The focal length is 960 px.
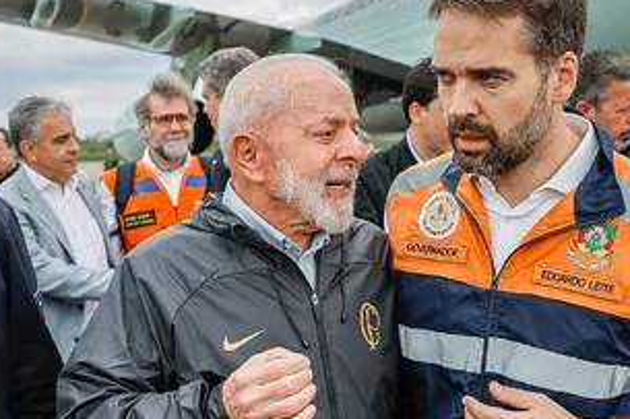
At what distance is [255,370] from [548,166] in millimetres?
741

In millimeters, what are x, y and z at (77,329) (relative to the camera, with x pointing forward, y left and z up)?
(4334, 1003, -507)

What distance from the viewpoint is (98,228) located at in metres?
4.56

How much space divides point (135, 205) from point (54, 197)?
485 millimetres

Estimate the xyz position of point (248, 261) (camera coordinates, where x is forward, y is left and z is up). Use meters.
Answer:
(1.94, 0.13, -0.10)

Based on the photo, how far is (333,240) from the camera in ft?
6.70

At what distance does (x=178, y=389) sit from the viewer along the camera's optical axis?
186 cm

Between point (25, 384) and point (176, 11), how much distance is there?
10689mm

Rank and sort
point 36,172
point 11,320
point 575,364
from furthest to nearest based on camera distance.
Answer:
point 36,172 → point 11,320 → point 575,364

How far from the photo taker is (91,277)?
4135 millimetres

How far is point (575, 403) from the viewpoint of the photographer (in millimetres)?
1789

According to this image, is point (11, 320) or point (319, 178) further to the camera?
point (11, 320)

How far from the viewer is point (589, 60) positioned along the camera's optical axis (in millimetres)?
5108

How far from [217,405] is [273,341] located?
0.21m

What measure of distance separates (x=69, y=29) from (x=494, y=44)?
469 inches

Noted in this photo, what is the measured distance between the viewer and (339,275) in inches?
78.1

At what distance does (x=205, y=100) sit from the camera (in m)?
4.97

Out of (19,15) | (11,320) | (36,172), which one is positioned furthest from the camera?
(19,15)

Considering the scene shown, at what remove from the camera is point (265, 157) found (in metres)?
2.04

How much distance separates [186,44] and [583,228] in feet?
39.1

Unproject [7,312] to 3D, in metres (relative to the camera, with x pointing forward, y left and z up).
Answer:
(2.40, 0.71, -0.24)

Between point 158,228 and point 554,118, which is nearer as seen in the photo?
point 554,118
